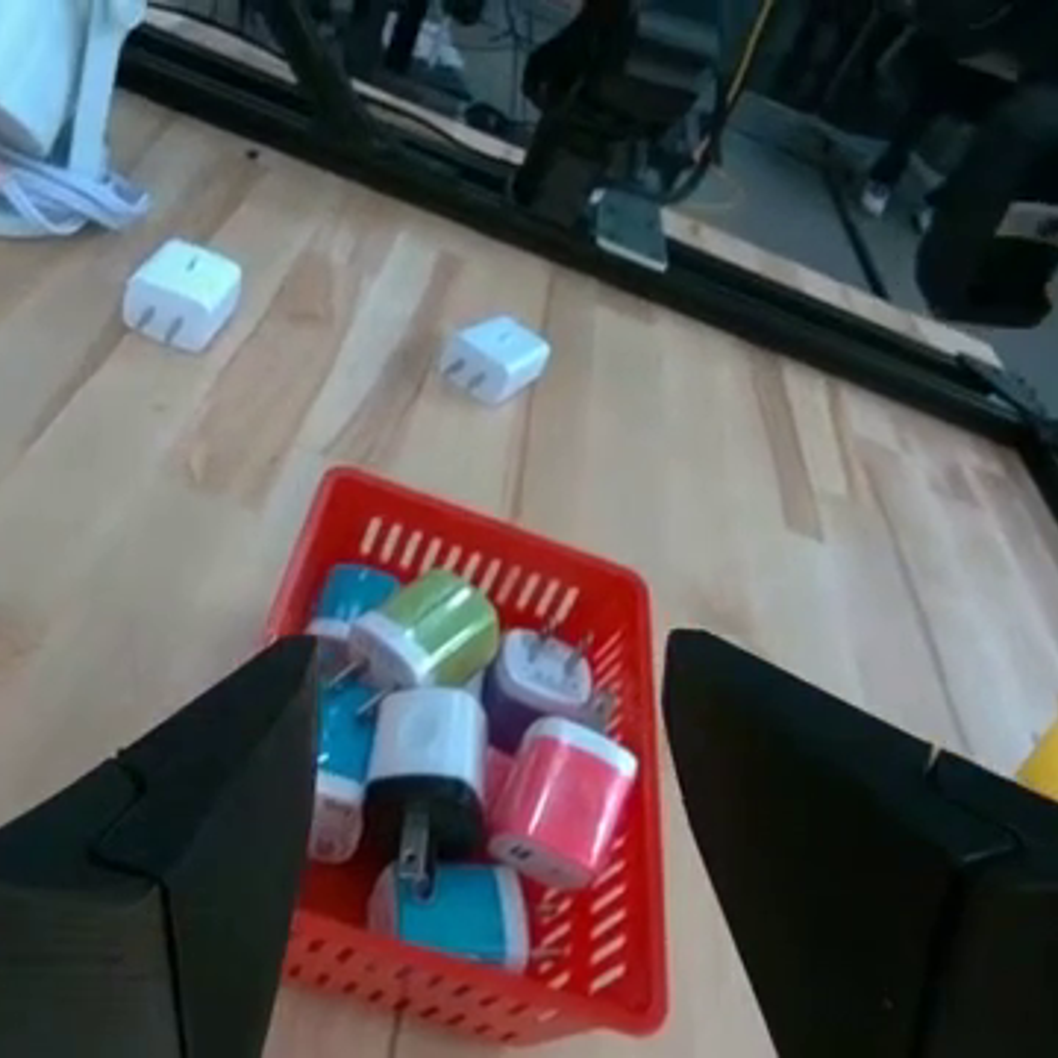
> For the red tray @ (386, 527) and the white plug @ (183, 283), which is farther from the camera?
the white plug
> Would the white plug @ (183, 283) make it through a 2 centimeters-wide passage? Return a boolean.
false
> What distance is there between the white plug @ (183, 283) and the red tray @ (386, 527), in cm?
roughly 17.6 centimeters
